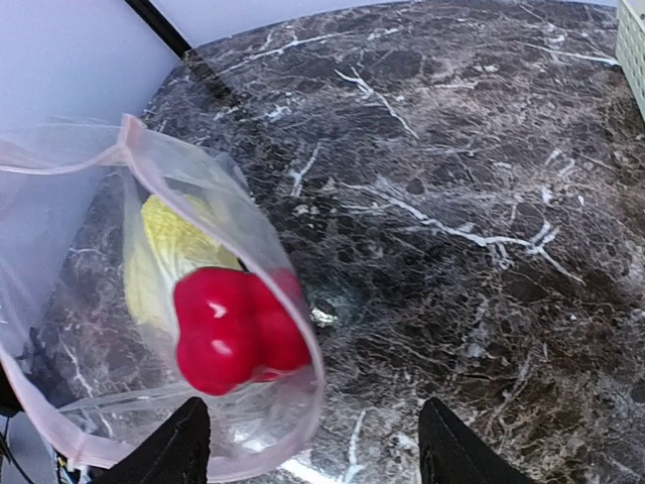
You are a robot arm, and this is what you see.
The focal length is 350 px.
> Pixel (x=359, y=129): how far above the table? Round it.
0 centimeters
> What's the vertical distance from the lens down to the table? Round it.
25 centimeters
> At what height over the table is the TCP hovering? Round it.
16 centimeters
